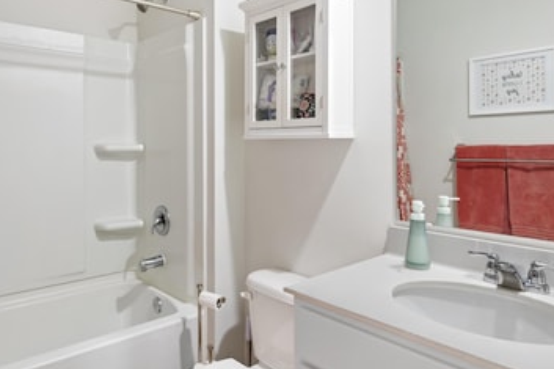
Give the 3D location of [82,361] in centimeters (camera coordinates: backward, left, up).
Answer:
(-158, 78, -70)

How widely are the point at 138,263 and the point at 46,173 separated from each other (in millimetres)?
752

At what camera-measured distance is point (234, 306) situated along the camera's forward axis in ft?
6.79

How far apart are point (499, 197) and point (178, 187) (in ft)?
4.69

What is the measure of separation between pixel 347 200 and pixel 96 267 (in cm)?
148

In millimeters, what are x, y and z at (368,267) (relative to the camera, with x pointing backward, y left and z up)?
(-1391, -288, -266)

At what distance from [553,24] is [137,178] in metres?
2.05

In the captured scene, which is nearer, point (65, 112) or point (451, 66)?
point (451, 66)

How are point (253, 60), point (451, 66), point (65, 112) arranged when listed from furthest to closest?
point (65, 112) → point (253, 60) → point (451, 66)

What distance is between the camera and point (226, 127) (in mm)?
1978

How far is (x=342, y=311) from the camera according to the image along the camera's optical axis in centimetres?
107

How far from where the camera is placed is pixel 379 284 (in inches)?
48.4

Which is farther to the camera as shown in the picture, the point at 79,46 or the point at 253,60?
the point at 79,46

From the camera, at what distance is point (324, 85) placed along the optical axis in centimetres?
149

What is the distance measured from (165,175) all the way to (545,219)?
5.47 feet

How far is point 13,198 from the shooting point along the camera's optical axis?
1.92 metres

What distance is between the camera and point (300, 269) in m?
1.84

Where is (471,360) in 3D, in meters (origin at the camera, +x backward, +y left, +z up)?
(-0.86, -0.37, -0.34)

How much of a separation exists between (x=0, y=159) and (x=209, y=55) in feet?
3.83

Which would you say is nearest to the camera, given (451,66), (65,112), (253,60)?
(451,66)

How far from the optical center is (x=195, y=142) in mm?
2002

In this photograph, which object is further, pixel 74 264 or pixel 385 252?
pixel 74 264

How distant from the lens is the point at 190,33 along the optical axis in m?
1.95
